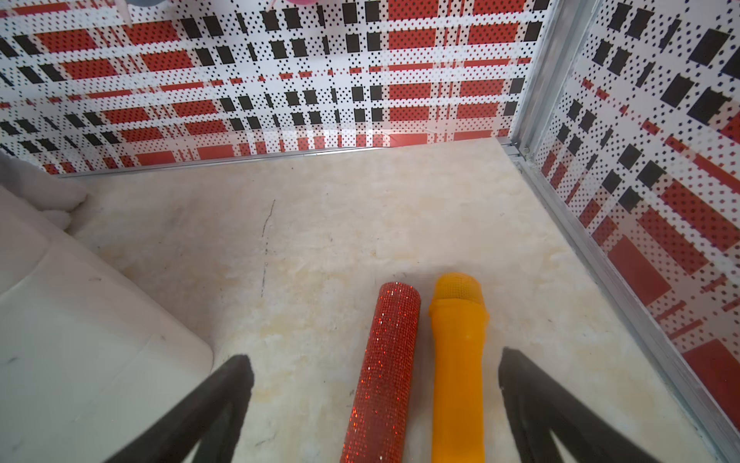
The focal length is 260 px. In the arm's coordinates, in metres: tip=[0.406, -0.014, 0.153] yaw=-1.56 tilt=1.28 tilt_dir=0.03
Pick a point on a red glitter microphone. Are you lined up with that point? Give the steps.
Red glitter microphone: at (376, 430)
Spot straight below the gripper: (383, 439)
Error right in the picture ≈ -0.004 m
Error up in the picture ≈ 0.005 m
Picture right, in the arm's axes = (cos(yaw), sin(yaw)) = (cos(-1.56), sin(-1.56)) = (0.011, -1.000)
Picture up, in the arm's axes = (-sin(yaw), cos(yaw)) = (1.000, 0.011)
Move = error right × picture right + error up × picture up = -0.004 × (0.011, -1.000) + 0.005 × (1.000, 0.011) = (0.005, 0.004) m
New position = tip + move = (0.406, -0.014) + (0.005, 0.004) = (0.411, -0.010) m
Length of the move = √(0.005² + 0.004²) = 0.006 m
Lined up (within 0.02 m)? 0.006 < 0.02, so yes
